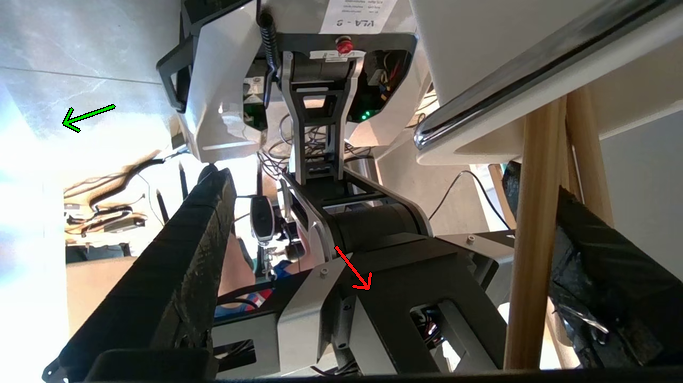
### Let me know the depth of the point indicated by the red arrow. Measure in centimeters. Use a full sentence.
The point indicated by the red arrow appears at a camera distance of 42.9 cm.

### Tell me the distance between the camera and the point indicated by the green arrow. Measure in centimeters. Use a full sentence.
From where the picture was taken, the point indicated by the green arrow is about 102.2 cm away.

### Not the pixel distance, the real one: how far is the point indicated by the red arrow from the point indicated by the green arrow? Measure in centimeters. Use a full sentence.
The point indicated by the green arrow lies at a distance from the point indicated by the red arrow of about 109.4 cm.

